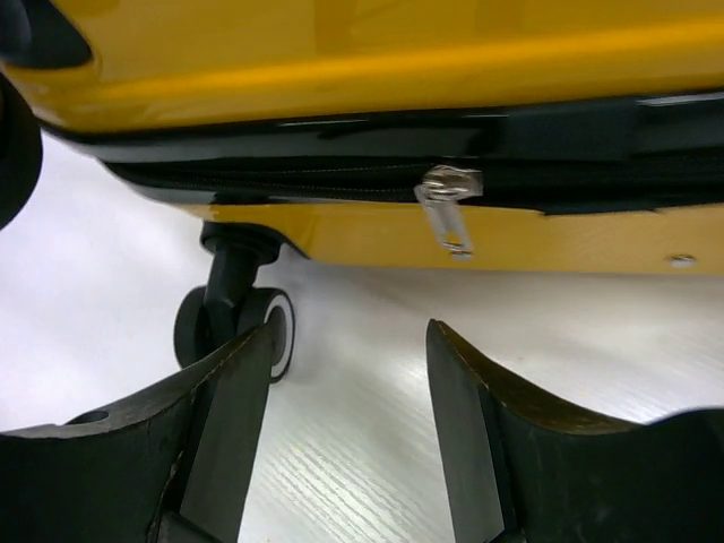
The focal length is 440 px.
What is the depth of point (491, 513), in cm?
7.5
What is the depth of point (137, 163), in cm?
15.3
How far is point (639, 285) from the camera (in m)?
0.22
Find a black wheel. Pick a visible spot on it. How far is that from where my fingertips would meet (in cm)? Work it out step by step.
Where the fingertips would meet: pixel (343, 330), depth ≈ 14.9 cm
Black wheel: pixel (192, 330), depth ≈ 22.2 cm
Forward = object depth − fingertip depth = 22.2 − 14.9 = 7.3 cm
Right of the fingertips ≈ -7.8 cm
Down from the fingertips ≈ 0.9 cm
Distance = √(forward² + right² + down²) = √(7.3² + (-7.8)² + 0.9²) = 10.7 cm
